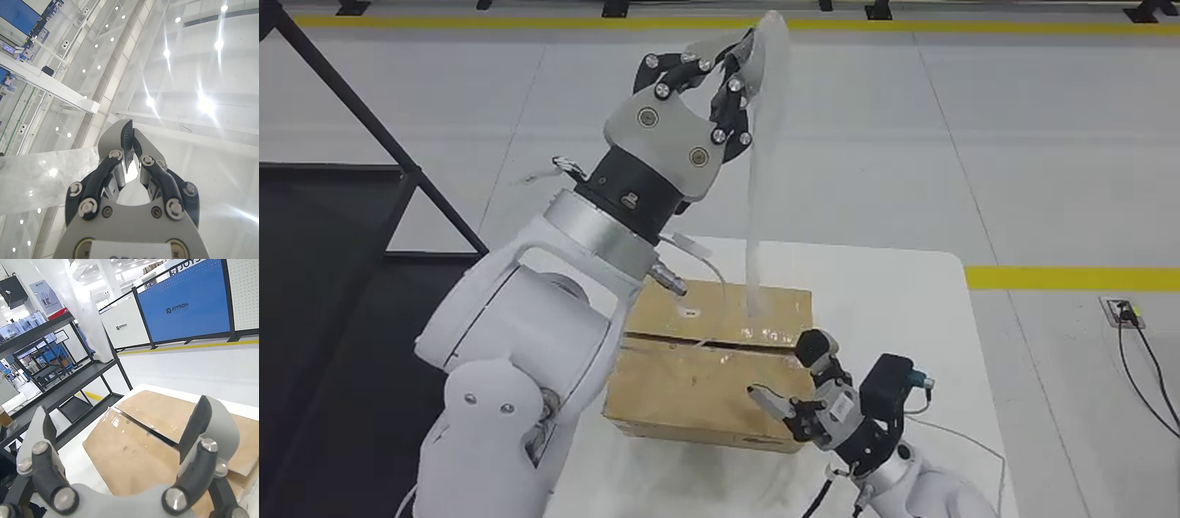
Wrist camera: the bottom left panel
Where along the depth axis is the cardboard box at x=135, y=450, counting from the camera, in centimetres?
about 28.7 centimetres

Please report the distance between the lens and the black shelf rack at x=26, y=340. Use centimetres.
about 62.8 centimetres

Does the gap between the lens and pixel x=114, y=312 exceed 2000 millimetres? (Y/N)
Y

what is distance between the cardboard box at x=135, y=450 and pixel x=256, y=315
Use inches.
about 90.0 inches

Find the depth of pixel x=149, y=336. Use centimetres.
about 289.7 centimetres

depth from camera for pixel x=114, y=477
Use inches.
about 10.3 inches

